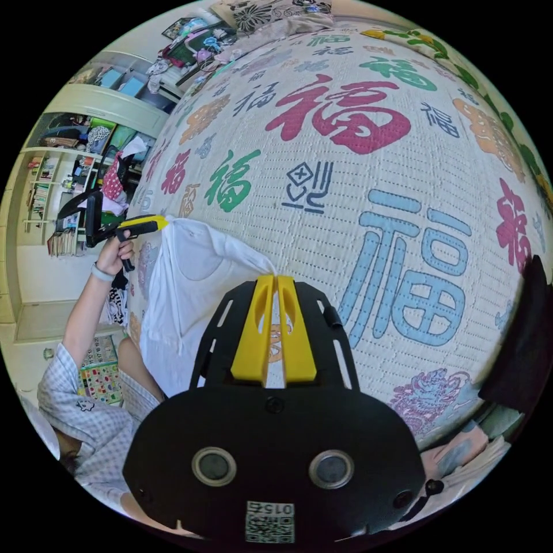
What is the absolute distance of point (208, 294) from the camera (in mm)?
206

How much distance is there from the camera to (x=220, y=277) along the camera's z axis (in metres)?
0.19

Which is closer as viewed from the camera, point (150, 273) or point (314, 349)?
point (314, 349)

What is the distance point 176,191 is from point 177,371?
37.9 cm

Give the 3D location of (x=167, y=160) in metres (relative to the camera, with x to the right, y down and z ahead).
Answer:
(-0.280, -0.305, 0.285)

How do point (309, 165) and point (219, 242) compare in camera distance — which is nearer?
point (309, 165)

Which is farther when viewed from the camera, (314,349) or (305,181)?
(305,181)

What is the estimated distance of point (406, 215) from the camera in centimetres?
10.4

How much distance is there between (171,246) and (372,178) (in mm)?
304

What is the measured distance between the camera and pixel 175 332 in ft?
0.84

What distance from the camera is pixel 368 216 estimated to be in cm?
11.9

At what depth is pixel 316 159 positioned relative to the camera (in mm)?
134

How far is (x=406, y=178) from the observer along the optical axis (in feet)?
0.33

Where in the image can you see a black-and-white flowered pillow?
(271, 12)

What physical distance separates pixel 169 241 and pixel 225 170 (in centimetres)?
15.5

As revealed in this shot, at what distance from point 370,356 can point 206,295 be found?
20.7cm

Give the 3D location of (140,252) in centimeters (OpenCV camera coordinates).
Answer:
(-38.1, -7.8, 34.9)

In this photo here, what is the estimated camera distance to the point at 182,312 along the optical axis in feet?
0.79
